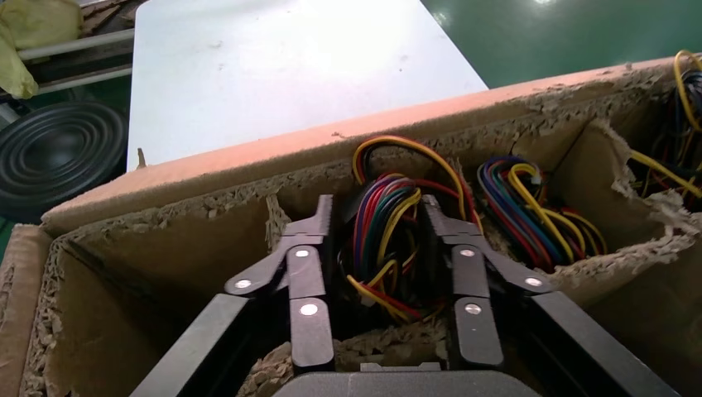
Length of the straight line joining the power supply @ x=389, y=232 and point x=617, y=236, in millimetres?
143
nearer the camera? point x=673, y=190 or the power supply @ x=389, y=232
power supply @ x=389, y=232
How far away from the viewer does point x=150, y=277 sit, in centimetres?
19.5
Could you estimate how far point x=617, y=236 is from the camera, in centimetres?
20.0
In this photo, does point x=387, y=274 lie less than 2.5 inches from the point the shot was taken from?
nope
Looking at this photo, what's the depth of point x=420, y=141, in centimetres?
18.5
